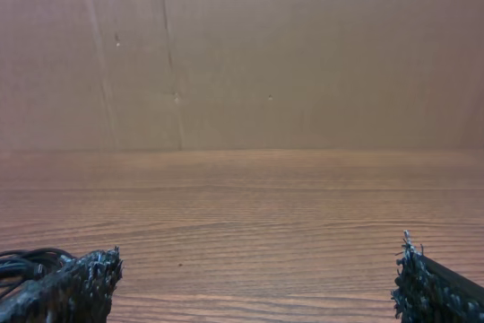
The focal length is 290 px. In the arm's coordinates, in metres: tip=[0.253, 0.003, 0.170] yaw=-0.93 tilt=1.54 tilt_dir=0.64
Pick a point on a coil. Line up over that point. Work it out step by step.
Coil: at (17, 266)
Where the gripper would land: below the picture
Error right in the picture ≈ -0.267 m
Error up in the picture ≈ 0.155 m
Picture right, in the arm's axes = (cos(yaw), sin(yaw)) = (cos(-0.93), sin(-0.93)) = (0.598, -0.802)
Picture up, in the arm's axes = (-sin(yaw), cos(yaw)) = (0.802, 0.598)
Move = error right * picture right + error up * picture up = -0.267 * (0.598, -0.802) + 0.155 * (0.802, 0.598) = (-0.035, 0.307) m
Target = tip + move = (0.253, 0.003) + (-0.035, 0.307) = (0.218, 0.310) m
Distance to move = sqrt((-0.035)^2 + 0.307^2) = 0.309 m
Lined up already (within 0.02 m)? 0.309 >= 0.02, so no
